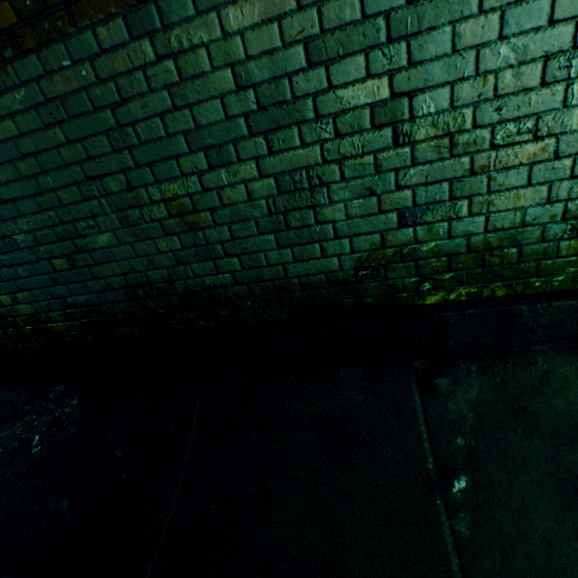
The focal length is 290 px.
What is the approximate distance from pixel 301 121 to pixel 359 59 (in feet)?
1.03

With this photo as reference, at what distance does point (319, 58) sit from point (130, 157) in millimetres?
1013

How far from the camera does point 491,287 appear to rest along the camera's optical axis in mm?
1506

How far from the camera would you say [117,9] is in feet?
3.89

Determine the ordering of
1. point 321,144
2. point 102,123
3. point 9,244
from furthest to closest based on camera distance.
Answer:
point 9,244
point 102,123
point 321,144

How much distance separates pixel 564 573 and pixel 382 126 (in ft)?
5.79

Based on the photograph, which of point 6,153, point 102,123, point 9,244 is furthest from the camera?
point 9,244

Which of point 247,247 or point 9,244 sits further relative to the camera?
point 9,244

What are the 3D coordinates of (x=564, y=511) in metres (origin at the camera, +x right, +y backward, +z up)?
(1.04, -1.09, -0.84)

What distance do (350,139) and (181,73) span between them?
796mm

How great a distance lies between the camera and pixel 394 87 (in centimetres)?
117

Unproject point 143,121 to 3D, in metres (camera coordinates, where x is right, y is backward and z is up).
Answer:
(-0.70, -1.38, 0.80)

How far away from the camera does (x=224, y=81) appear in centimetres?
125

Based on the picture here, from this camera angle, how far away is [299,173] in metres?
1.39

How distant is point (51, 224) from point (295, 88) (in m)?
1.60

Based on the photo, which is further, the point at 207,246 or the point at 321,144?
the point at 207,246

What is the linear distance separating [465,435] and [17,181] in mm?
2688

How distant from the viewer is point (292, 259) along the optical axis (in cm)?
160

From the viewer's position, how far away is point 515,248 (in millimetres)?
1398

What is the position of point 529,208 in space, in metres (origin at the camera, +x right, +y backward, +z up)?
(1.09, -1.31, 0.37)

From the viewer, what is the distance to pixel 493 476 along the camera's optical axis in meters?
1.21

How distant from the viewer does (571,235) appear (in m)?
1.33

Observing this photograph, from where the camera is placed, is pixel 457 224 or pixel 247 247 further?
pixel 247 247
